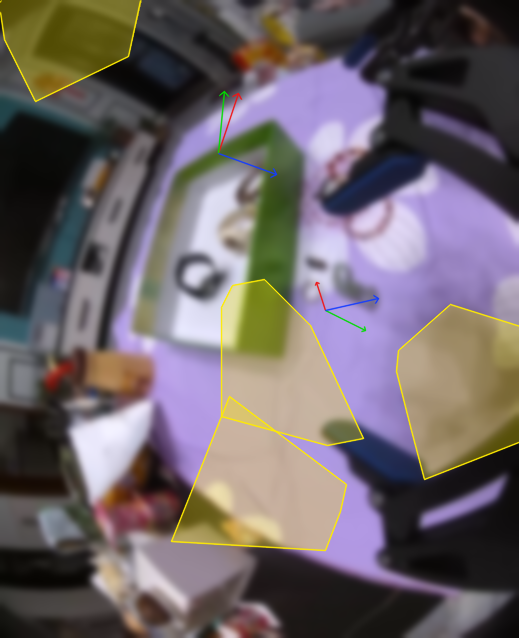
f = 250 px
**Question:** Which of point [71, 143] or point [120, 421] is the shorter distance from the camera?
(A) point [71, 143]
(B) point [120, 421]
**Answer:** B

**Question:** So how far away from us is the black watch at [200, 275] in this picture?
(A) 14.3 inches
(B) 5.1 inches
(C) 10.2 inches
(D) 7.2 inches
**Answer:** A

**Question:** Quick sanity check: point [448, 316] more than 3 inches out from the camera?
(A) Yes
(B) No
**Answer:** A

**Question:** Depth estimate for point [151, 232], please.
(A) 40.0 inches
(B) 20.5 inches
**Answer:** B

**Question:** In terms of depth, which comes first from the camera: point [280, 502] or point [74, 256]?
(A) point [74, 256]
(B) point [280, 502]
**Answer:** B

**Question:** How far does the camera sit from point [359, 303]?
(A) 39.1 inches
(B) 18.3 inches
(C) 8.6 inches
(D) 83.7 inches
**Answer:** C

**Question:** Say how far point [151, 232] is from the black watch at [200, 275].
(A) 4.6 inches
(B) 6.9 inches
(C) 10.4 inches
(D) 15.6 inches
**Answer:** C

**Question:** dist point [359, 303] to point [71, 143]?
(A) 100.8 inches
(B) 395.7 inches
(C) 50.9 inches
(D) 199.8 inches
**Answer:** A

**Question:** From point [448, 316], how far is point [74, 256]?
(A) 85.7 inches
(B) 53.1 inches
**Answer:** A

